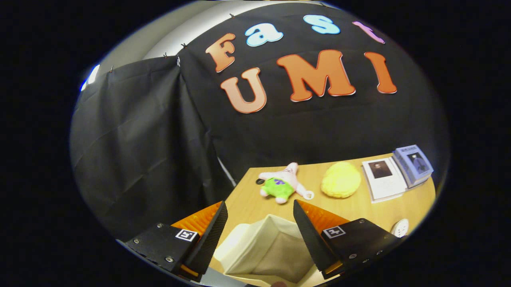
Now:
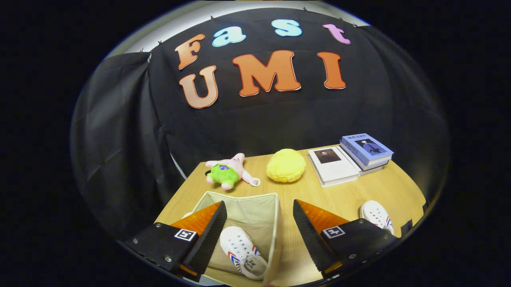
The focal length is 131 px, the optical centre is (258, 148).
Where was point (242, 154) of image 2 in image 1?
[295, 164]
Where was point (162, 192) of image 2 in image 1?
[208, 195]
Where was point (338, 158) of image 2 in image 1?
[390, 173]
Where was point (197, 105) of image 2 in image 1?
[244, 110]
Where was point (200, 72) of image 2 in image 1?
[243, 75]
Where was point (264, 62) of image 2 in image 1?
[312, 63]
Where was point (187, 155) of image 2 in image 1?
[236, 160]
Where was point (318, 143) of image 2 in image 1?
[374, 151]
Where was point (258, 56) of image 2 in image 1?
[304, 56]
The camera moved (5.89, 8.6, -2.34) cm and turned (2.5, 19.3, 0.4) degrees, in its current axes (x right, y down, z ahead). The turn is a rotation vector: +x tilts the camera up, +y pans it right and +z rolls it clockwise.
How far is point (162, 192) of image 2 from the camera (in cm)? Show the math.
Same point in image 1: (208, 195)
Lens distortion: too large to triangulate
Depth by eye ≈ 73.0 cm
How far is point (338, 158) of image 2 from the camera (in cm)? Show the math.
Same point in image 1: (390, 173)
Lens distortion: too large to triangulate
Depth by eye ≈ 52.0 cm
